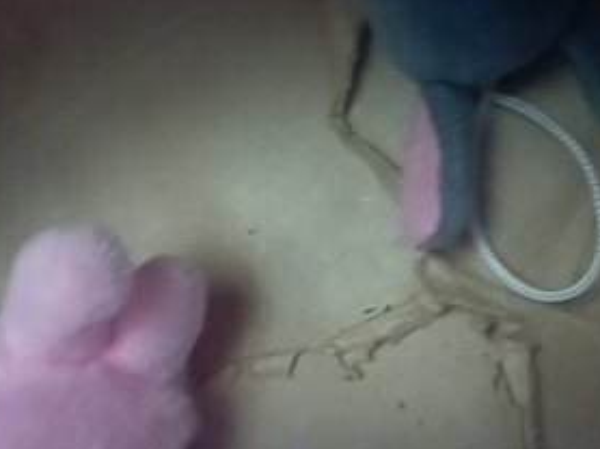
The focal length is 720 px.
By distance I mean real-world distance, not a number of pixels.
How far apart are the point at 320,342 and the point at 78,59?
7.0 centimetres

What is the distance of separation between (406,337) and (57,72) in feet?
0.270

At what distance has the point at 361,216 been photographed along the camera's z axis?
132 mm

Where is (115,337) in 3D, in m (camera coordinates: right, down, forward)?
(-0.028, 0.017, 0.110)

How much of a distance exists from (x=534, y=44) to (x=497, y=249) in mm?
35

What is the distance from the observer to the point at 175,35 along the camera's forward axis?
139 mm

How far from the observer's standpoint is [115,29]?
0.140 m

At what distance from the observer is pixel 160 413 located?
0.114 metres

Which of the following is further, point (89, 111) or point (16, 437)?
point (89, 111)

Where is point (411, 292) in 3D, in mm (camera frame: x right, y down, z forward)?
(20, 12, 128)

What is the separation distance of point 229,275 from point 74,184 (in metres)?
0.035

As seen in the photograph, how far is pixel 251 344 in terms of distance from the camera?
135mm

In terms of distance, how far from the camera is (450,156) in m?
0.119

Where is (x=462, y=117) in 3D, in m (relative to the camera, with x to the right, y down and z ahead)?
(0.027, -0.018, 0.118)

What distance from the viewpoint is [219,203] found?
5.41 inches

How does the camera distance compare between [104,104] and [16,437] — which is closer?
[16,437]

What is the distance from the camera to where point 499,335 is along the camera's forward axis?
4.85 inches

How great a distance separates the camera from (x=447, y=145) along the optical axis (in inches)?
4.65
